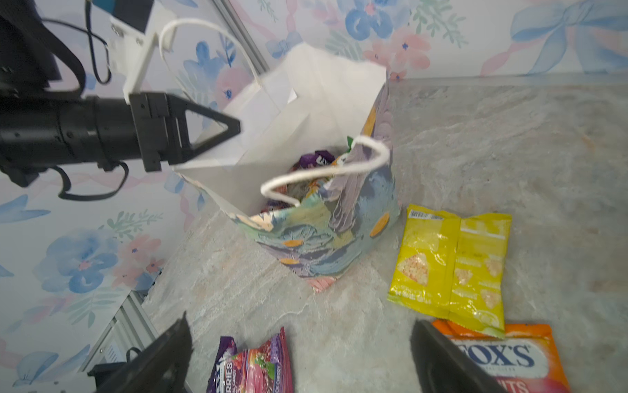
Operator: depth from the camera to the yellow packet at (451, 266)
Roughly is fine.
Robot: Approximately 32 cm
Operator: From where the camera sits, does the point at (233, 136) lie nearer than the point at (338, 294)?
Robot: Yep
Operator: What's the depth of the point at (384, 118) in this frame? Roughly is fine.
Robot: Approximately 22 cm
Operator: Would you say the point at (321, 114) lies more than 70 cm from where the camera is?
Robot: Nope
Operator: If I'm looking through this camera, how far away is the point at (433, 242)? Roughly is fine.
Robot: Approximately 34 cm
